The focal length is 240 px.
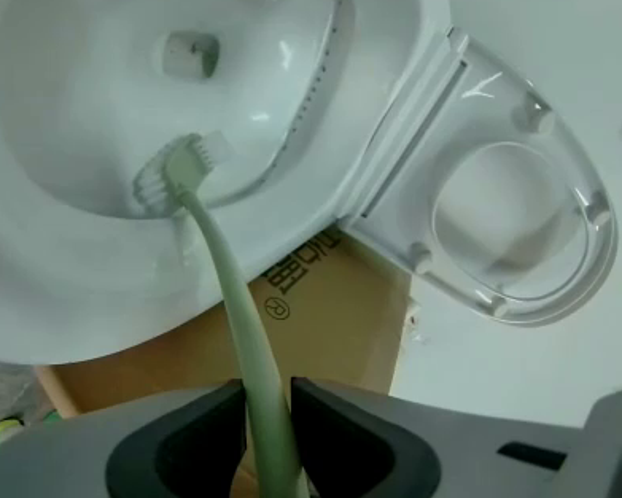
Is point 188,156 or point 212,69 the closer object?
point 188,156

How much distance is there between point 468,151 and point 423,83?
0.402 ft

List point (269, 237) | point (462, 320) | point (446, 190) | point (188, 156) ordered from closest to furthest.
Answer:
point (188, 156) < point (269, 237) < point (446, 190) < point (462, 320)

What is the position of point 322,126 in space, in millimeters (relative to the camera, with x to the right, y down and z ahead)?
(20, -183, 342)

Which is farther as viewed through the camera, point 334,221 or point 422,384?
point 422,384

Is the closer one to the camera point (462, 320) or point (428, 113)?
point (428, 113)

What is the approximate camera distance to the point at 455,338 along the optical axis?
68.1cm

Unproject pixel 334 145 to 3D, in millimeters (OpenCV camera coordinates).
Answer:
(38, -152, 345)

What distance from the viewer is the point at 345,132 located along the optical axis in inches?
13.18

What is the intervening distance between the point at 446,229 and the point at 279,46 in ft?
1.40

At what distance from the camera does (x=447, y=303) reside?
660 mm

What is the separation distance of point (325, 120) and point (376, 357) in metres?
0.36

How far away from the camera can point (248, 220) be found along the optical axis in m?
0.28

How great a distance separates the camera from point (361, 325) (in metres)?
0.37

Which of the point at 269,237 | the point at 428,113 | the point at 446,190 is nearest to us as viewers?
the point at 269,237

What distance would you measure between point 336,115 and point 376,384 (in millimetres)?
384

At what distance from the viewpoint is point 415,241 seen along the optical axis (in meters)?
0.45

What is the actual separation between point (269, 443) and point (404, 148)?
1.395ft

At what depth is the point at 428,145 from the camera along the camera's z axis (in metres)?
0.37

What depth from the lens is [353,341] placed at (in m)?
0.34

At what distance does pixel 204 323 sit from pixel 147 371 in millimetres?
79

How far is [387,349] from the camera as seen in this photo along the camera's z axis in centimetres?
36.7

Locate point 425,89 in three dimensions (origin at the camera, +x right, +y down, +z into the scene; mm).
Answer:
(169, -225, 304)
